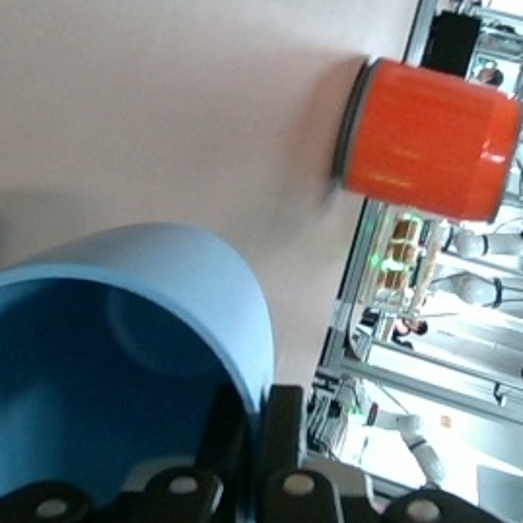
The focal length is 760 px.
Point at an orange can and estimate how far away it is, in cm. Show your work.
Position in the image: (426, 142)
Edges: (410, 204), (445, 75)
Apparent span = sqrt((445 - 410)^2 + (204 - 75)^2) = 134 px
Actual span ≈ 16.4 cm
Depth = focal length * actual span / apparent span = 760 * 16.4 / 134 = 93.0 cm
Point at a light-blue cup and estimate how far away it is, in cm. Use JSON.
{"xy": [72, 368], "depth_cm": 22.4}
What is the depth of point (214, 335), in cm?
15.0
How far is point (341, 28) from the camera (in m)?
0.73
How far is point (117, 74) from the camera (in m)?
0.29
